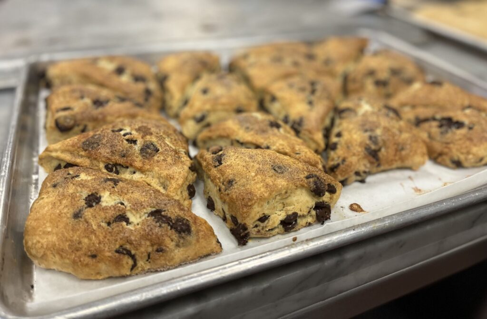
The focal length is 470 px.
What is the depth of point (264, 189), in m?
0.302
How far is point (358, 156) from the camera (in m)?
0.360
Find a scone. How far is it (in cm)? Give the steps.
Position in the image: (112, 227)
Opposite edges: (28, 217), (217, 239)
Apparent size = √((217 − 28)² + (239 − 217)²) = 190 px
True size ≈ 11.3 cm
Depth = focal length × true size / apparent size = 470 × 11.3 / 190 = 28.0 cm
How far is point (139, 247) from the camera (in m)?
0.277
